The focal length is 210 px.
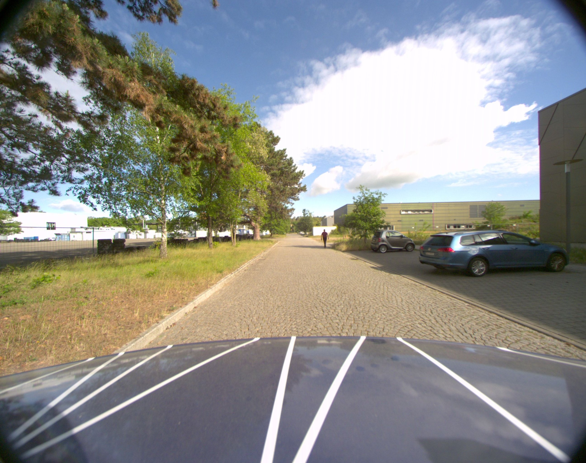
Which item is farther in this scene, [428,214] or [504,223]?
[428,214]

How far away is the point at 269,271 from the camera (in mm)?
8865

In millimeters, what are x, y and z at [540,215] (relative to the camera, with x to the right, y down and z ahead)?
(18615, -1357, 15543)

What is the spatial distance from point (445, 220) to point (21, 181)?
86.8 meters

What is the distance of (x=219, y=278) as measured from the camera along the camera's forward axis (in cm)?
704

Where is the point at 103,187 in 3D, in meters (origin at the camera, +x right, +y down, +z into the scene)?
(-7.63, -1.84, 8.23)

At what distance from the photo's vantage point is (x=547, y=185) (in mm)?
15054

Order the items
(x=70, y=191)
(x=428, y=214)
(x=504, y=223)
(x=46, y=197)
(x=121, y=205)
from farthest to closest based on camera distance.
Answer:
(x=428, y=214) > (x=504, y=223) > (x=121, y=205) > (x=70, y=191) > (x=46, y=197)

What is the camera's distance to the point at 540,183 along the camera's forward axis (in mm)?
15530

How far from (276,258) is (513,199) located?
9443 centimetres

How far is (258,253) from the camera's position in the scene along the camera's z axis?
15.2 m

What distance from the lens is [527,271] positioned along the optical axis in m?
7.46

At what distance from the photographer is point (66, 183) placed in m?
7.02

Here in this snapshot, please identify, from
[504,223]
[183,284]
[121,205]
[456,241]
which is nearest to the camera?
[183,284]

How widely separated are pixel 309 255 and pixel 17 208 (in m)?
13.1

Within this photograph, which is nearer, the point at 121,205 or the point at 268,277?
the point at 268,277

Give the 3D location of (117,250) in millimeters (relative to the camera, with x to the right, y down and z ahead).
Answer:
(-10861, 1025, 12664)

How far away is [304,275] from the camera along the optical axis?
305 inches

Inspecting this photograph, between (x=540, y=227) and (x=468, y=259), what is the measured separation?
16.0m

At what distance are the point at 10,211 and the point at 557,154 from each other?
2998 centimetres

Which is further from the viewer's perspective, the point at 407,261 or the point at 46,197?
the point at 407,261

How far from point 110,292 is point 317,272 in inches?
248

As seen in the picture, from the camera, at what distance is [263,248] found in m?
18.6
